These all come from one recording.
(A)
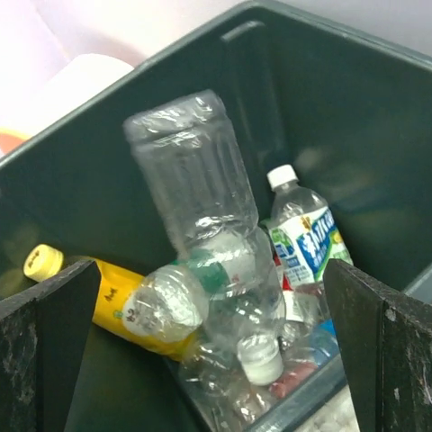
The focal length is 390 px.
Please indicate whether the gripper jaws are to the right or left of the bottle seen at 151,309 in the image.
Right.
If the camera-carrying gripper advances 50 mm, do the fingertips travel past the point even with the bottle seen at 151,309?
Nope.
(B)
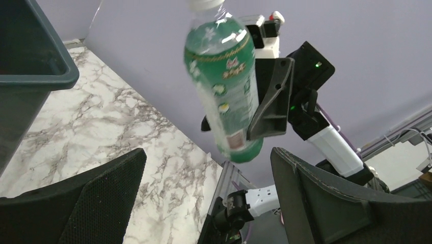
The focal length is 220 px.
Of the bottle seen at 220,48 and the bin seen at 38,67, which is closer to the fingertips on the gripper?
The bottle.
